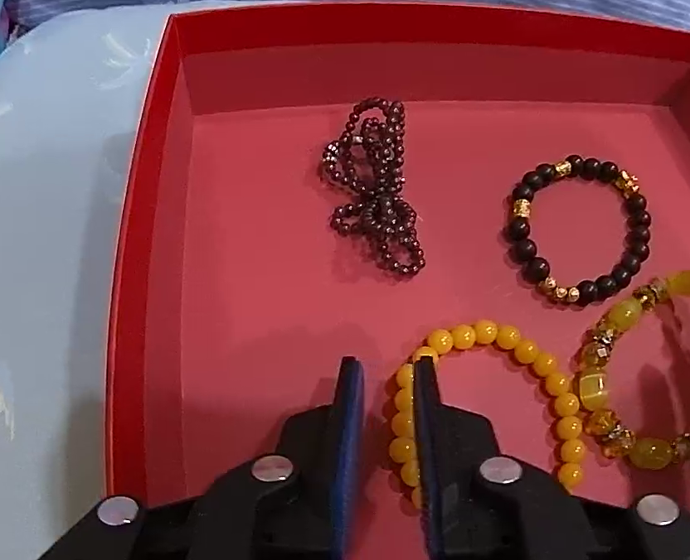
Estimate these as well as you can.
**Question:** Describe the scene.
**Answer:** Several pieces of beaded jewellery lie spread out in a shallow, open container, which rests on a pale, patterned surface. A black two-jawed gripper reaches in from the bottom of the view.

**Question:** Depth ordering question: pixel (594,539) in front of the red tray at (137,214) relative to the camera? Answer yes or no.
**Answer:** yes

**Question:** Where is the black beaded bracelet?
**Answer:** It is in the red box, above the yellow beaded jewellery in the view.

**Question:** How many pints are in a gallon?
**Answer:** There are eight pints in a gallon.

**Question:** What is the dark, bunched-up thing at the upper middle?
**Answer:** A tangled string of small beads

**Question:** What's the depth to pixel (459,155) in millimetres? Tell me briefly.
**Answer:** 185 mm from the camera.

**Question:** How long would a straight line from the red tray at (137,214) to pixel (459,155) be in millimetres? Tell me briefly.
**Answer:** Best guess: 120 mm.

